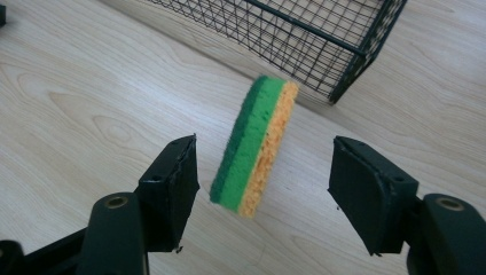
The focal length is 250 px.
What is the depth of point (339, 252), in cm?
20.3
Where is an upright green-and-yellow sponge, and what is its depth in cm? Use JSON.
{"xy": [256, 147], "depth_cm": 12.5}
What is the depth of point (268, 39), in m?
0.257
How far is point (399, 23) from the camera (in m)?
0.258
